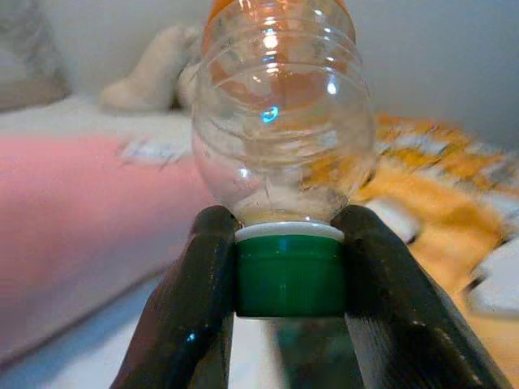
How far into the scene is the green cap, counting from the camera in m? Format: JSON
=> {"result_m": 0.073}
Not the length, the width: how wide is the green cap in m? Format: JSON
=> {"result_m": 0.025}
